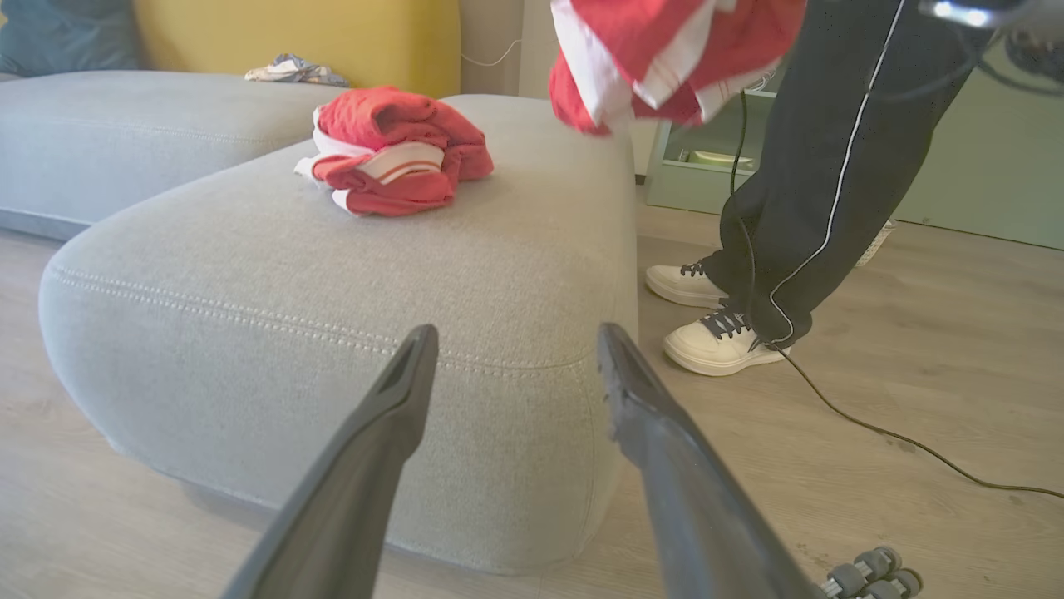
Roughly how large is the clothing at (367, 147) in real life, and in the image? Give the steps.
Physical size ~ 14.1 cm
Edges: (315, 129), (462, 180)
Apparent size = sqrt((462 - 315)**2 + (180 - 129)**2) = 156 px
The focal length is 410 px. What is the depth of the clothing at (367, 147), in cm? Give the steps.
Depth = focal length * physical size / apparent size = 410 * 14.1 / 156 = 37.1 cm
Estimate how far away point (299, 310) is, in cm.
29.9
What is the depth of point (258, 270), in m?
0.319
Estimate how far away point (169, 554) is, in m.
0.450
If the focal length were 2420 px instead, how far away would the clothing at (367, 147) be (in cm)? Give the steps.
Depth = focal length * physical size / apparent size = 2420 * 14.1 / 156 = 218.7 cm
